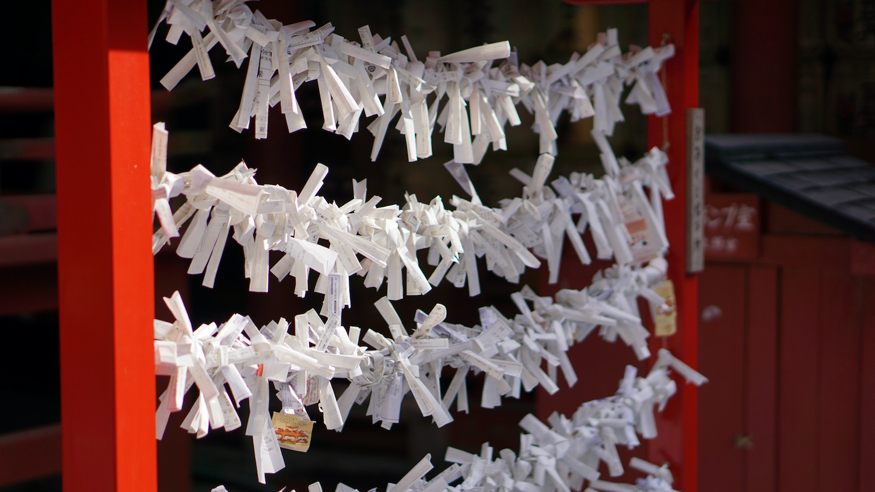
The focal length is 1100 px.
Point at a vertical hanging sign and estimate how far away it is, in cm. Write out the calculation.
Pixel: (696, 188)
Edges: (694, 271), (696, 108)
Span in the image = √((696 − 694)² + (271 − 108)²) = 163 px
Real span ≈ 32.0 cm
Distance = focal length × real span ÷ span in the image = 1100 × 32.0 ÷ 163 = 216.0 cm
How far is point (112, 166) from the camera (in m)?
1.224
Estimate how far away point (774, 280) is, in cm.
291.8
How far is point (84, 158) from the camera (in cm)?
124.0
